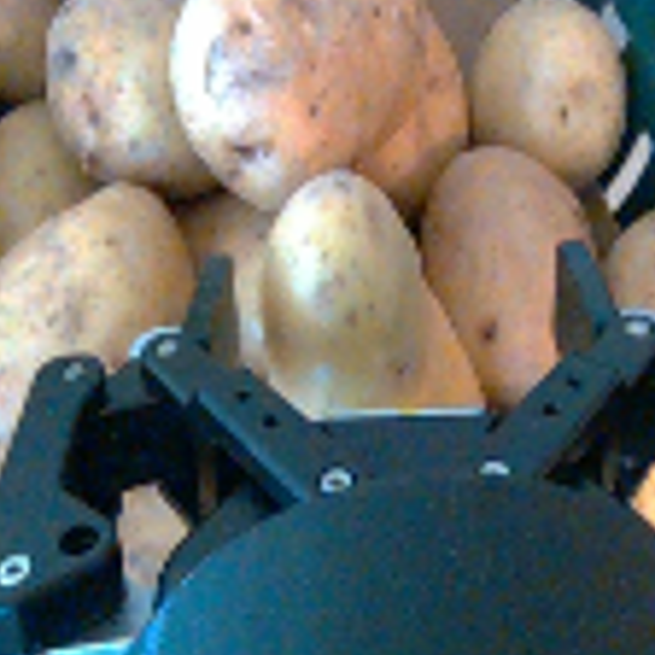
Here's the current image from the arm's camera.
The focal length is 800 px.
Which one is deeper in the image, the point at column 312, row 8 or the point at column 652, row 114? It's the point at column 652, row 114.
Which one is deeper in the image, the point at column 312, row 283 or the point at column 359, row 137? It's the point at column 359, row 137.
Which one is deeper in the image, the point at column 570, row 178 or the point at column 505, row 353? It's the point at column 570, row 178.
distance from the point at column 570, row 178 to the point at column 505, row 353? Just about 8.0 cm.
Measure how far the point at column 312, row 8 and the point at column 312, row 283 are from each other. Around 7.9 cm.
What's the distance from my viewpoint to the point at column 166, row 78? I'd estimate 25.9 cm.
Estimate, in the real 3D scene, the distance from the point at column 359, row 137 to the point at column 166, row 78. I get 6.5 cm.
